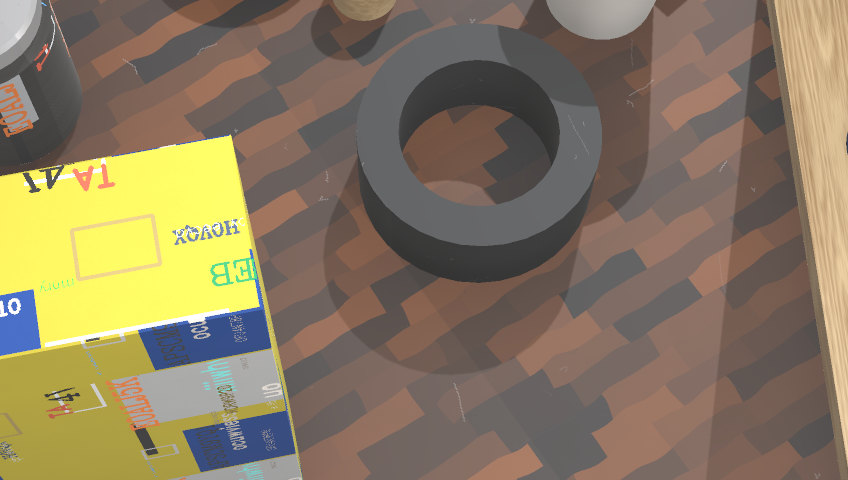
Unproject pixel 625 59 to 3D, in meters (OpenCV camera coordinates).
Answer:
(0.103, -0.092, 0.875)

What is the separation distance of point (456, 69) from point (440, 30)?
0.020m

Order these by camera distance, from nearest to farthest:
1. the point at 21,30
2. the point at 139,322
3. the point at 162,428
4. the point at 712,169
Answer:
the point at 139,322, the point at 162,428, the point at 21,30, the point at 712,169

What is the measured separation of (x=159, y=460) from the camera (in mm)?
658

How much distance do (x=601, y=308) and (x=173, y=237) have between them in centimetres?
33.3

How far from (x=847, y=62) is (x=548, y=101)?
0.526 ft

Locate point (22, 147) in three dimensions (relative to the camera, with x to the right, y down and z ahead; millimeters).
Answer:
(-194, -45, 827)

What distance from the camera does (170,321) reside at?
0.526 metres

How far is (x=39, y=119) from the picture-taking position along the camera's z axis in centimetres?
81.4

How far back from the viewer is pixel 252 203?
0.843 metres

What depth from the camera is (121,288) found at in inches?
20.86

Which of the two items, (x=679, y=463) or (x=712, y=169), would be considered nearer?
(x=679, y=463)

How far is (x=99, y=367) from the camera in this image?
1.794 feet

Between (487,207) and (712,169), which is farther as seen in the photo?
(712,169)

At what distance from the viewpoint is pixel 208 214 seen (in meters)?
0.539

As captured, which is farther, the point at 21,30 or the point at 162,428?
the point at 21,30

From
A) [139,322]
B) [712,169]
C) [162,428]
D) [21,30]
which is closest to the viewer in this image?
[139,322]

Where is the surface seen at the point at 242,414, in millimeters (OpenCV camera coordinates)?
(-66, 64, 625)

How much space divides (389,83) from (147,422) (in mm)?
261

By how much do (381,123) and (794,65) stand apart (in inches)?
8.43

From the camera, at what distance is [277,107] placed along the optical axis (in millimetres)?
863

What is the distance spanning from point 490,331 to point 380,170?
9.5 centimetres

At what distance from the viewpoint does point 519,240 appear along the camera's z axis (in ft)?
2.578
